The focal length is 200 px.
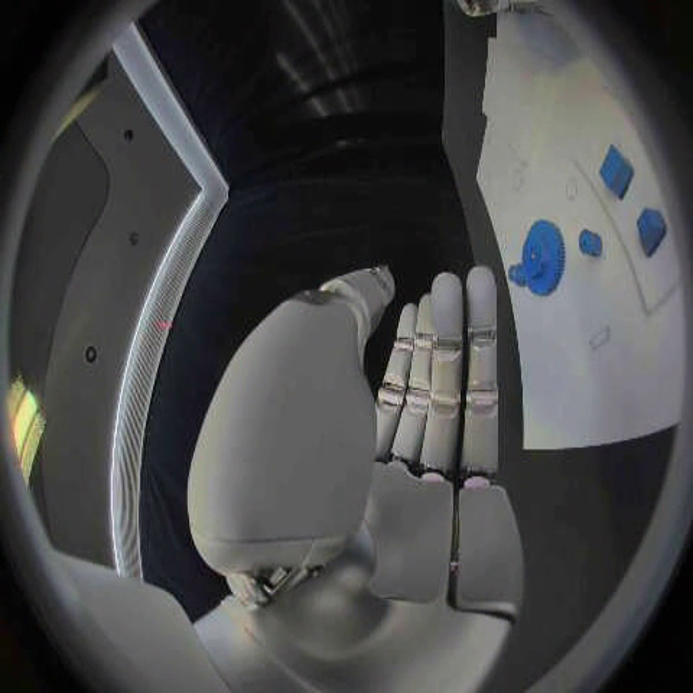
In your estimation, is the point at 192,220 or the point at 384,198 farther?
the point at 192,220

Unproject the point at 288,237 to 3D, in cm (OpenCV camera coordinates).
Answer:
(-33.8, -48.4, 98.4)

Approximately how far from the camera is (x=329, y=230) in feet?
3.00

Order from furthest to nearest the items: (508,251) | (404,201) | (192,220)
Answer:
(192,220)
(404,201)
(508,251)

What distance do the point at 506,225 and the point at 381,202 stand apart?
30.82 inches

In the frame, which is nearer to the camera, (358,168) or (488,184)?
(488,184)

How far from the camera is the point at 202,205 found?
4.208 ft

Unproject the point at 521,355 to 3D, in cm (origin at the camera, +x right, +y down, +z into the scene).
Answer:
(21.8, 0.9, 19.1)

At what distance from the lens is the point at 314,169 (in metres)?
1.09

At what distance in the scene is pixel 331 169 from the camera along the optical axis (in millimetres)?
1042

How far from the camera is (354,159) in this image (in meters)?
1.00

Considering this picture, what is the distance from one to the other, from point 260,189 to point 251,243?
1.523 feet

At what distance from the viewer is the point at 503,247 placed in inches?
9.29

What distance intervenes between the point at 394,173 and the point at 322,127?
53.9 centimetres

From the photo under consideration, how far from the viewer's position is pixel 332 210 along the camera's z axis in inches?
37.28

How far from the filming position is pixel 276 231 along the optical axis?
1026 millimetres

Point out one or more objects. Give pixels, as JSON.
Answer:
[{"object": "gear", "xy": [543, 260]}, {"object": "blocks", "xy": [617, 172]}, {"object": "knob", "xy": [589, 243]}]

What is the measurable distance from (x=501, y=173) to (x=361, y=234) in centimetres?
69.8
